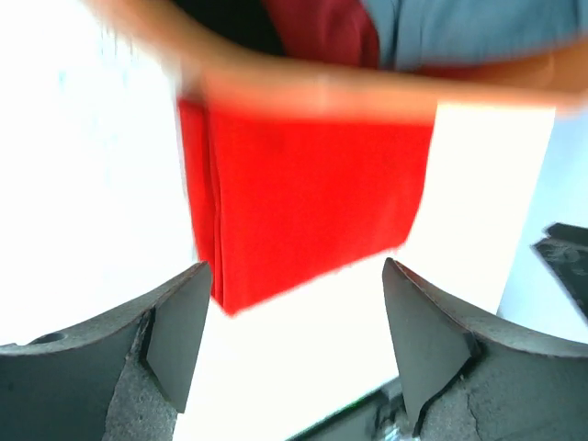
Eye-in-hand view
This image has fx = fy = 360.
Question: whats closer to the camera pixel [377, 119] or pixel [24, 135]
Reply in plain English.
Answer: Pixel [24, 135] is closer to the camera.

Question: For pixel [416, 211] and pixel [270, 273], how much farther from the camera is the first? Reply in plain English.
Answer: 11 cm behind.

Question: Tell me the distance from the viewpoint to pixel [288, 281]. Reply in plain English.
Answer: I'd estimate 35 cm.

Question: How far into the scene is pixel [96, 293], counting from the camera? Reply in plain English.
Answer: About 27 cm.

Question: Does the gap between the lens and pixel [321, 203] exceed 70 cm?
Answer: No

